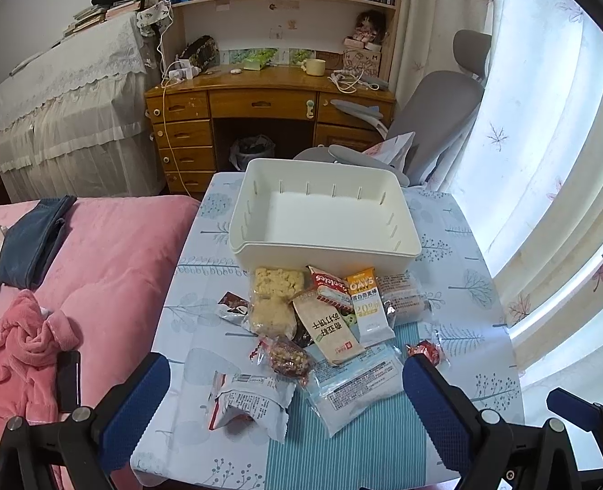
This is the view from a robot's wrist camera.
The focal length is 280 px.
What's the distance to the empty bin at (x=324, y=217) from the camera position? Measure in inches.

23.0 inches

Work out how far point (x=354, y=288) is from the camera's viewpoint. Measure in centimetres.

42.5 centimetres

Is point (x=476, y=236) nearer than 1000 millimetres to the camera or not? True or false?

true

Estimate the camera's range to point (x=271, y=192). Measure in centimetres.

62.3 centimetres

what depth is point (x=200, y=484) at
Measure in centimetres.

24.2 centimetres

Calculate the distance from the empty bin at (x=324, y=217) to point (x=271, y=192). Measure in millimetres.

136 millimetres

